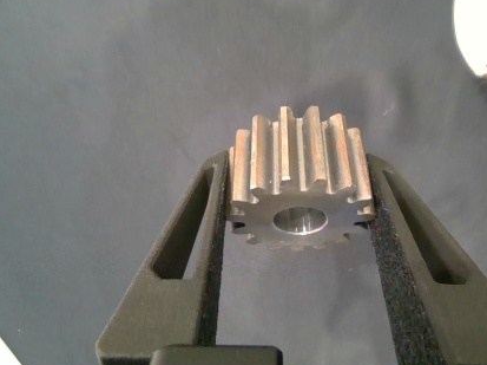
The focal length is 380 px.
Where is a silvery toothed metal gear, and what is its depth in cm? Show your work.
Pixel: (301, 195)
Opposite edges: (230, 177), (368, 177)
Size in the image = 368 - 230 = 138 px
Actual size ≈ 3.8 cm
Distance = focal length · actual size / size in the image = 380 · 3.8 / 138 = 10.5 cm
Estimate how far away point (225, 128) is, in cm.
31.1
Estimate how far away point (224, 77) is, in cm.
30.2
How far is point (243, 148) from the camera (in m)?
0.11
